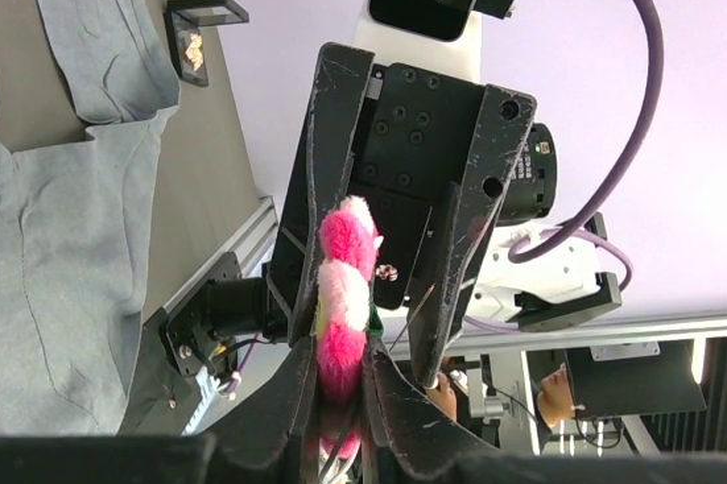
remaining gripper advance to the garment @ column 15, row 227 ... 15.1 cm
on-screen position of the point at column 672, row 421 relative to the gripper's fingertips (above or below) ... below
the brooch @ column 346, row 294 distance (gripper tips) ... 3.2 cm
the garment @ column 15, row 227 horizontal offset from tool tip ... 20.6 cm left
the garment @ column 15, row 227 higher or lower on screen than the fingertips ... higher
